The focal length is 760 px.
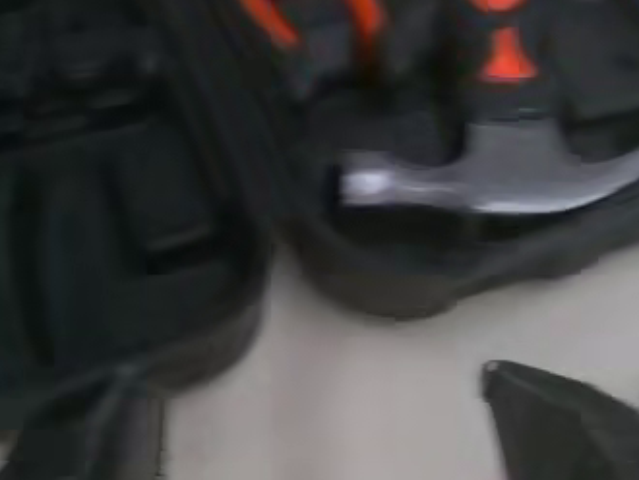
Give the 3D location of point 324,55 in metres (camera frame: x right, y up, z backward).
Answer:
(0.001, 0.057, -0.242)

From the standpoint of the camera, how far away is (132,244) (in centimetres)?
20.6

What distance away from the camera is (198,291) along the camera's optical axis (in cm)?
19.9

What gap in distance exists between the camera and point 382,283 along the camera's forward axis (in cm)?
19.5

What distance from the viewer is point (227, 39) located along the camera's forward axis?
0.254 m

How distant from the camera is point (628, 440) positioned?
7.1cm

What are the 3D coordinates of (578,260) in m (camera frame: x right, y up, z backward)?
(0.072, -0.006, -0.217)

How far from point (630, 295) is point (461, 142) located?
6.4cm

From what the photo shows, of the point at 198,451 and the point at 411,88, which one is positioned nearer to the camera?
the point at 198,451

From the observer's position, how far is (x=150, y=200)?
0.217 m

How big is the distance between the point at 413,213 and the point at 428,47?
0.240 feet

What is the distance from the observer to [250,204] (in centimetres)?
20.4

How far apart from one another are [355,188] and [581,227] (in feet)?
0.201

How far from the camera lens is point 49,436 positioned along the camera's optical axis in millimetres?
70

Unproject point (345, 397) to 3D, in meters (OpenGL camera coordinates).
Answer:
(0.006, -0.040, -0.191)

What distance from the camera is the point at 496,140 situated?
221 mm

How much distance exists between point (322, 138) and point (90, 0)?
0.374ft

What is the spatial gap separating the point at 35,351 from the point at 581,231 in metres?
0.146

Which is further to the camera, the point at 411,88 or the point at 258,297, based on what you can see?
the point at 411,88

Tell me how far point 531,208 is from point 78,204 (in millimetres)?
125
